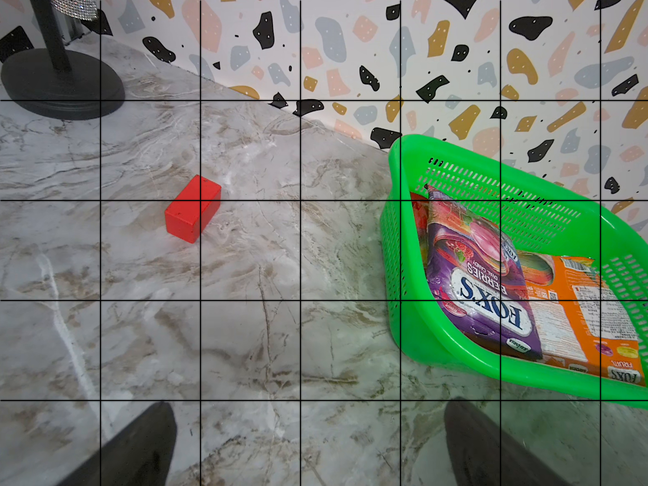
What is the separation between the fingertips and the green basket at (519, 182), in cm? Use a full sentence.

Measured at the fingertips, my distance to the green basket at (519, 182) is 39.4 centimetres.

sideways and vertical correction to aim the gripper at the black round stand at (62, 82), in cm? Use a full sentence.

The horizontal and vertical correction to target the black round stand at (62, 82) is 27.1 centimetres to the left and 10.8 centimetres up.

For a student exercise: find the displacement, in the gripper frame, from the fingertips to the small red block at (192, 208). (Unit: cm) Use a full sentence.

The fingertips will meet the small red block at (192, 208) after a gripper-frame move of 10.8 centimetres to the left, 0.7 centimetres up and 18.8 centimetres forward.

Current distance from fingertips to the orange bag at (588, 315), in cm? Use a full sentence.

The orange bag at (588, 315) sits 36.8 centimetres from the gripper's fingertips.

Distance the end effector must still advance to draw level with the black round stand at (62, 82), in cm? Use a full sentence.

The black round stand at (62, 82) lies ahead of the gripper tips, along the gripper axis, by 29.2 centimetres.

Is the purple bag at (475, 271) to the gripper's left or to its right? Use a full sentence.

In this image, the purple bag at (475, 271) sits on the gripper's right.

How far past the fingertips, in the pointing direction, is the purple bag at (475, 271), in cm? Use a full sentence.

The forward offset of the purple bag at (475, 271) from the gripper's fingertips along the tool axis is 16.3 centimetres.

